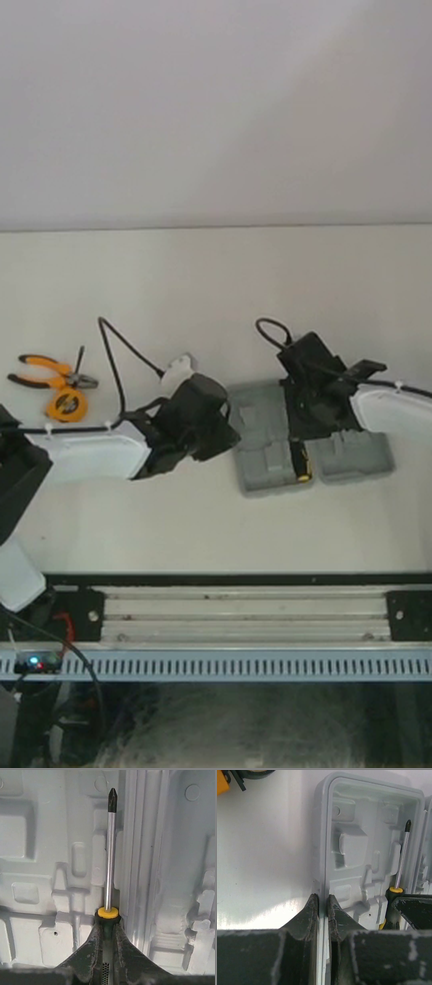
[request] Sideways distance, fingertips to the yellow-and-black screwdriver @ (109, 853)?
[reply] 0.1 cm to the right
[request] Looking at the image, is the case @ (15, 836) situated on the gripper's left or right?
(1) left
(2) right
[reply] 1
